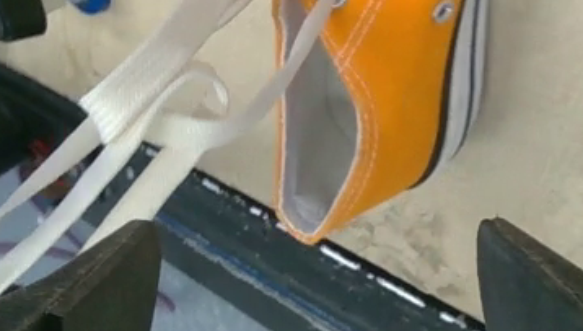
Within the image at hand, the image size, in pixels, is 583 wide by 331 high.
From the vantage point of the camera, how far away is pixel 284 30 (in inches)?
8.13

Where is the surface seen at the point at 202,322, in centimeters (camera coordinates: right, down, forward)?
(-6.8, 12.1, 55.1)

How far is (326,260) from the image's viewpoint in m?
0.396

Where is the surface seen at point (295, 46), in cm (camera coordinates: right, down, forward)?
(0.1, -3.2, 19.2)

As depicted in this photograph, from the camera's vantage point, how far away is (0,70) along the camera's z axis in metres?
0.538

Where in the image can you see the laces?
[160, 82]

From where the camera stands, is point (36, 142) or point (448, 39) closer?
point (448, 39)

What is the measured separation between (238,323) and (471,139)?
283 millimetres

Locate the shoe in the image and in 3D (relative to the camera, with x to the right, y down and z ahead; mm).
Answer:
[404,0], at (31, -45, 191)

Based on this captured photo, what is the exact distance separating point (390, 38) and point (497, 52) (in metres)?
0.067

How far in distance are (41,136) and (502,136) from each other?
377mm

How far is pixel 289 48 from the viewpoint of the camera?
8.24 inches

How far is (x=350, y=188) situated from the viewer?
236 mm

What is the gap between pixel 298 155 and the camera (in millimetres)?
256

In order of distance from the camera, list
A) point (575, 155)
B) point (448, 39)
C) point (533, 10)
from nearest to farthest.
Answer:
point (448, 39) → point (533, 10) → point (575, 155)

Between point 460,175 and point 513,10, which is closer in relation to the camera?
point 513,10

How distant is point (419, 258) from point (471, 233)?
1.62 inches

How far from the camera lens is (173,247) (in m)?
0.505

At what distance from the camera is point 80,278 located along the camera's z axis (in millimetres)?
109
